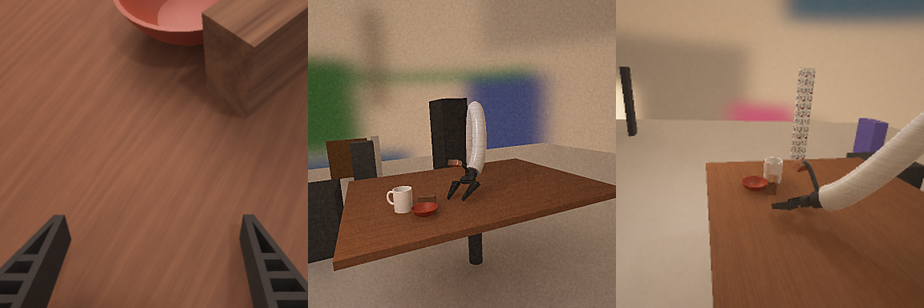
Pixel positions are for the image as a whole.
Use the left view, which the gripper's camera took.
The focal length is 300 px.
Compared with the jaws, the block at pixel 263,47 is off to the right.
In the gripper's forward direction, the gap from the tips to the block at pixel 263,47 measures 4.1 centimetres.
